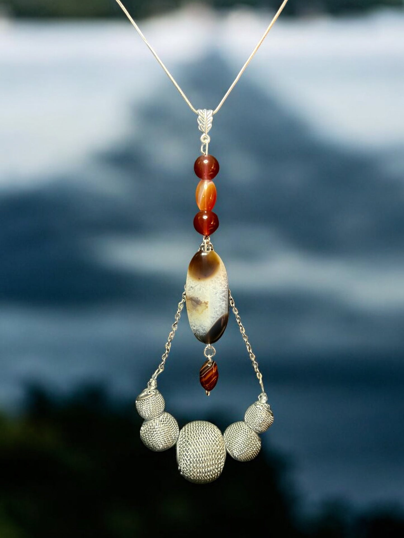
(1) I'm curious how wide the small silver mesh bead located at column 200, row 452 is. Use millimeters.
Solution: About 18 millimeters.
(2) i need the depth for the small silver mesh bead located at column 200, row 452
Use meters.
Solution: Maybe 0.389 meters.
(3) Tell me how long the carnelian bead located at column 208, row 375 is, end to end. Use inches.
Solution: It's about 0.5 inches long.
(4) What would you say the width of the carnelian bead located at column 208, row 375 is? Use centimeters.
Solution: Just about 0.7 centimeters.
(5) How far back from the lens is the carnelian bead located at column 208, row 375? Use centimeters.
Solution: Estimated at 39.1 centimeters.
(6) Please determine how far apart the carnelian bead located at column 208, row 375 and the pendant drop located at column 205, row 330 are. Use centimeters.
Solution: Around 1.9 centimeters, point to point.
